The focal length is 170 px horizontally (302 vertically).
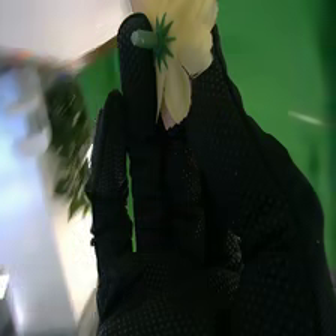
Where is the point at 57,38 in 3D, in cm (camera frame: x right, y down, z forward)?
(-15.5, -10.0, 23.2)

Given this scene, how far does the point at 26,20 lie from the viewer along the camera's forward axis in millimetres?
185

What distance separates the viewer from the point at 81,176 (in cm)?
243.2

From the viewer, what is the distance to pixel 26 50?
0.222 m

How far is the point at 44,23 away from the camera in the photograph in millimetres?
201

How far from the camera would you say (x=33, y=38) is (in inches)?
8.30

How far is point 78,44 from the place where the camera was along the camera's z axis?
261 mm

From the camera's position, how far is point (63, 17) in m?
0.209

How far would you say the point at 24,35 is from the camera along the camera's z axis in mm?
201

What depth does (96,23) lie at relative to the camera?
0.240 metres
